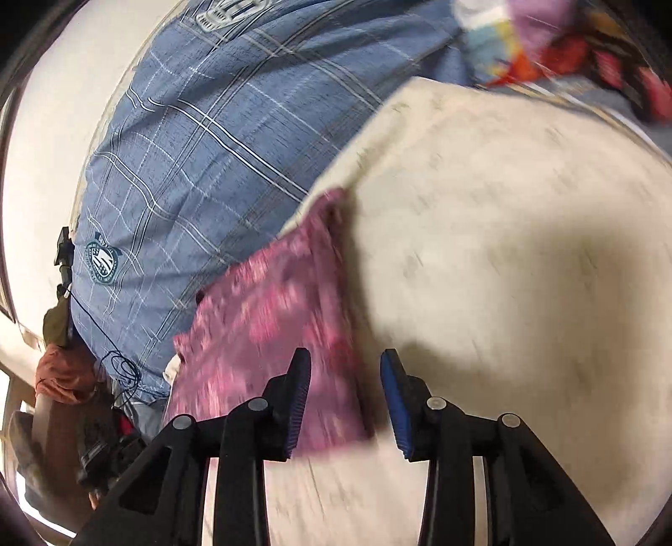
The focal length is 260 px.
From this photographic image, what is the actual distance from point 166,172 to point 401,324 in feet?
1.23

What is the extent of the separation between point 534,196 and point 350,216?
16.7cm

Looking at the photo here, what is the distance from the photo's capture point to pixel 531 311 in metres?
0.09

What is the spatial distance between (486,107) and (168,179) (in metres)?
0.40

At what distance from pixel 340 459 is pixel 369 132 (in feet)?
0.99

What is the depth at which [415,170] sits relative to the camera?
0.635 ft

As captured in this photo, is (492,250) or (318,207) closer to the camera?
(492,250)

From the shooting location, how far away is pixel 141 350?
48.6cm

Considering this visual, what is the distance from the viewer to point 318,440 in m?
0.12

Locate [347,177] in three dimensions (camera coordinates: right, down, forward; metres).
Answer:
(0.008, -0.123, 0.269)

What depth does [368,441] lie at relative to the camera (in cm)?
12.0

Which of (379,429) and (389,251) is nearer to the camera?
(379,429)

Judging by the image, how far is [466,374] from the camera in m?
0.10

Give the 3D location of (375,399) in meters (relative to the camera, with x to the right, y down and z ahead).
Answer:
(0.019, 0.060, 0.128)

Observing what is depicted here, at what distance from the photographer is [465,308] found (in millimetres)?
114

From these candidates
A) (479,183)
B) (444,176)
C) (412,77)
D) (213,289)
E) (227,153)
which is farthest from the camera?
(213,289)

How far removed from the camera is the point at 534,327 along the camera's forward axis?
0.09 metres

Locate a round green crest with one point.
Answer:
[101,263]
